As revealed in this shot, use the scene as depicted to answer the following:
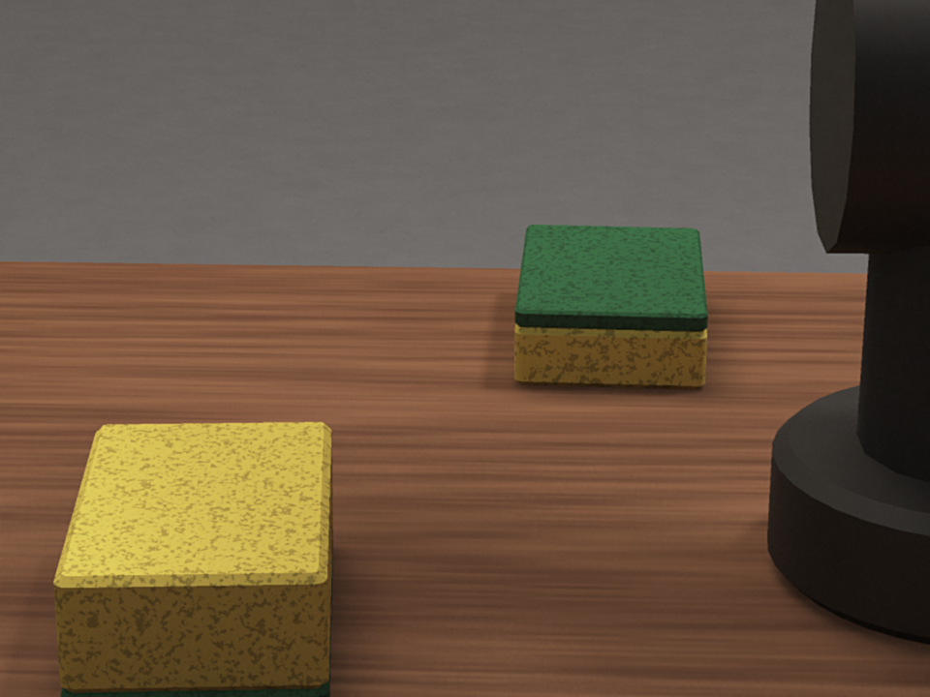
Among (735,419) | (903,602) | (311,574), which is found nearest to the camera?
(311,574)

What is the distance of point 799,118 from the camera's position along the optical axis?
377.8 cm

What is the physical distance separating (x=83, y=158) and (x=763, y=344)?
2.85m

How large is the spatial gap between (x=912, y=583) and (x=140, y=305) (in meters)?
0.34

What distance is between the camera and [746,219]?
10.652 feet

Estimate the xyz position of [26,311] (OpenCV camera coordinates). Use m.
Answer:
(-0.152, -0.013, 0.804)

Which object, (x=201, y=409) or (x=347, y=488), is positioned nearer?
(x=347, y=488)

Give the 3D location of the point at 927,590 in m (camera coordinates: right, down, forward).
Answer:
(0.113, 0.059, 0.564)

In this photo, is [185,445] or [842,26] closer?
[842,26]

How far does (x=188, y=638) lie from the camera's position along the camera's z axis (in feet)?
1.74

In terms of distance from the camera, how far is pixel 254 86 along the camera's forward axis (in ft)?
13.01

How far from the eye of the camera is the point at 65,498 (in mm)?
654

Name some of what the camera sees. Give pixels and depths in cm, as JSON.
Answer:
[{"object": "sponge", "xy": [200, 563], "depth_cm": 53.1}]

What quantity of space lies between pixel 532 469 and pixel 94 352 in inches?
6.78

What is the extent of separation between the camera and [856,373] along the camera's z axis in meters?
0.75

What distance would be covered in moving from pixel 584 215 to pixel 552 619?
2692mm

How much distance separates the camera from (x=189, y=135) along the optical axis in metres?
3.66

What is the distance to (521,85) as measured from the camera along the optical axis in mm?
3982
